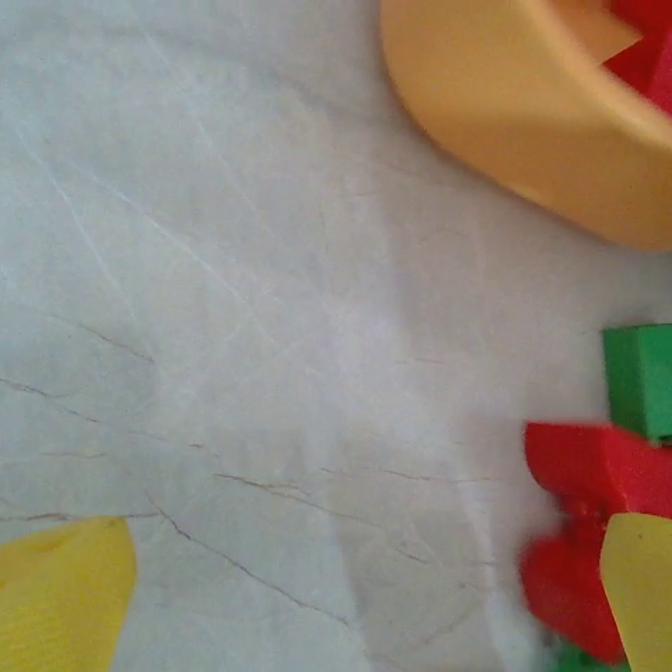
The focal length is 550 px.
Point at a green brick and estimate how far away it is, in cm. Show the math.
Location: (648, 357)
Edges: (647, 324), (659, 439)
Apparent size = sqrt((659 - 647)^2 + (439 - 324)^2) = 116 px
Real size ≈ 3.9 cm
Distance = focal length * real size / apparent size = 550 * 3.9 / 116 = 18.5 cm
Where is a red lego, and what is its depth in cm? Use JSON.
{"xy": [665, 66], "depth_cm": 16.5}
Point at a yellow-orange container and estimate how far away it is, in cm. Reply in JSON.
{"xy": [506, 83], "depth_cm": 12.2}
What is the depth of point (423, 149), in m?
0.169
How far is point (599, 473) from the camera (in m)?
0.154
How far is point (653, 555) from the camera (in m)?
0.078
